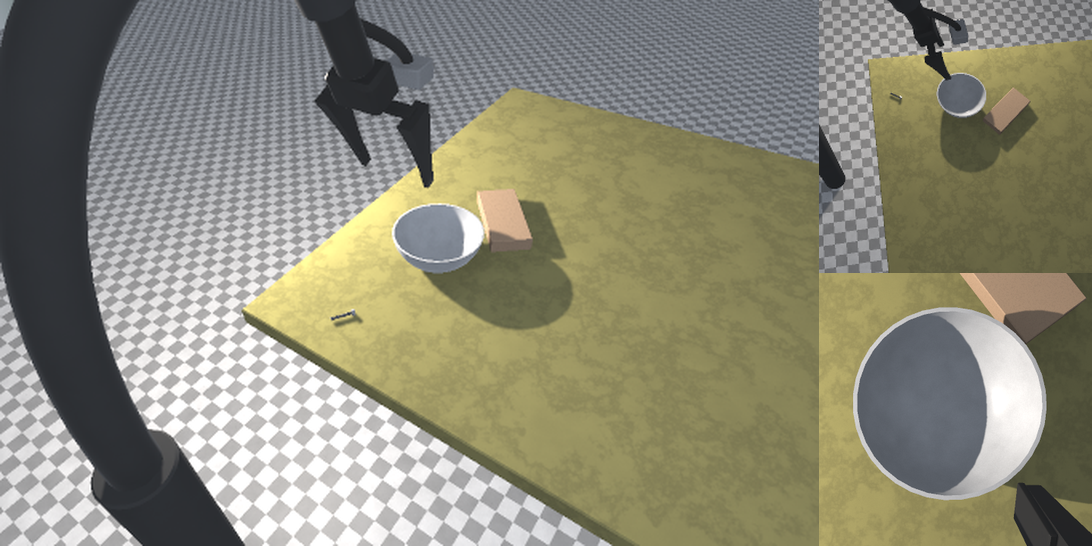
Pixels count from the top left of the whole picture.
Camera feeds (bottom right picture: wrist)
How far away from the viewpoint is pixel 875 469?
27.4 cm

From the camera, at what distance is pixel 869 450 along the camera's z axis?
0.736 feet

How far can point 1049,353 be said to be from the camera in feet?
0.98

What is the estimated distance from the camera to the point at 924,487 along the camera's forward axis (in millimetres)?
235

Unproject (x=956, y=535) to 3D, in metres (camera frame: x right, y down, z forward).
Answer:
(0.001, 0.103, 0.277)

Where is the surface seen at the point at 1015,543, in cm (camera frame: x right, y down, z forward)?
(4.9, 11.0, 28.2)

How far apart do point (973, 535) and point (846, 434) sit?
0.444 feet

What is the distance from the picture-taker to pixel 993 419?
0.917 feet

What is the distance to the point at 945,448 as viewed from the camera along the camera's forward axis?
27.7 cm

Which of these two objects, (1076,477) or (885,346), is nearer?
(885,346)

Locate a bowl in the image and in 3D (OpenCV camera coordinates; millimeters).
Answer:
(949, 403), at (-5, -5, 282)

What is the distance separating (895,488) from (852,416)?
2.76 inches

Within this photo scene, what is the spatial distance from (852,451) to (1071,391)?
0.635 feet

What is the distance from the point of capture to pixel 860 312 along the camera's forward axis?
0.28 m

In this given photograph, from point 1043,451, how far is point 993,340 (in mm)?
104

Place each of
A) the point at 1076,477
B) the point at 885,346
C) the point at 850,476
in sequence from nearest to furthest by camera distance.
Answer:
the point at 885,346
the point at 850,476
the point at 1076,477

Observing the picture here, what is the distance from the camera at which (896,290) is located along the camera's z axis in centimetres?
28.9
